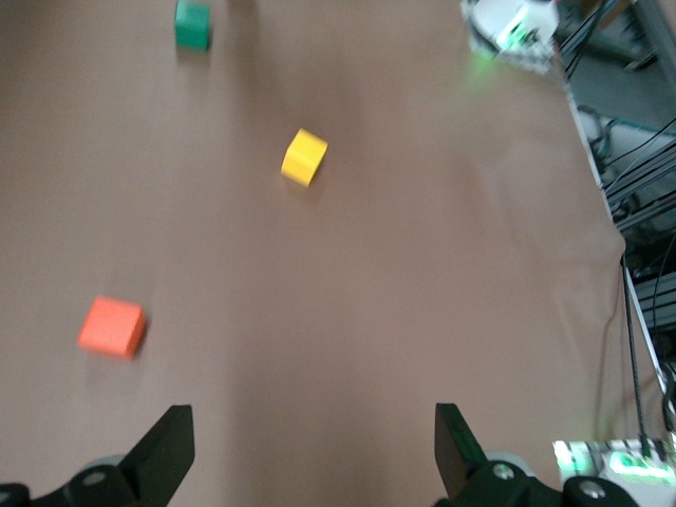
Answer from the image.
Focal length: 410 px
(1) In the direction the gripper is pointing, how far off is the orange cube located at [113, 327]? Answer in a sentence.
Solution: To be level with the orange cube located at [113, 327], the gripper must still advance 11.1 in.
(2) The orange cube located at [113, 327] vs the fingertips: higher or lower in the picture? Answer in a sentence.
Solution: In the picture, the orange cube located at [113, 327] appears higher than the fingertips.
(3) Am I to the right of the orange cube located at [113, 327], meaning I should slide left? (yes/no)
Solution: Yes
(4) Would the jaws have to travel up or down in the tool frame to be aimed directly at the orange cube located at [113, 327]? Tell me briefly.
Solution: Go down.
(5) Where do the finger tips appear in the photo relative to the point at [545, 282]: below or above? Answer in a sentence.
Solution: In the photo, the finger tips are below the point at [545, 282].
